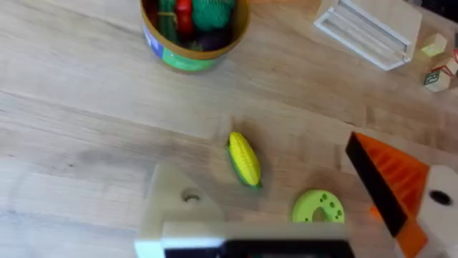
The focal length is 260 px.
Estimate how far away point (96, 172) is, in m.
0.345
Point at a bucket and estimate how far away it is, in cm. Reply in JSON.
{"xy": [188, 60], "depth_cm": 33.6}
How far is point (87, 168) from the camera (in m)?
0.343
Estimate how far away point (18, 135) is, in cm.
32.6
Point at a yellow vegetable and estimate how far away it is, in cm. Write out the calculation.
Location: (245, 163)
Edge pixels: (231, 132), (256, 187)
Apparent size = √((256 - 231)² + (187 - 132)²) = 60 px
Actual size ≈ 8.8 cm
Depth = focal length · actual size / apparent size = 260 · 8.8 / 60 = 38.1 cm
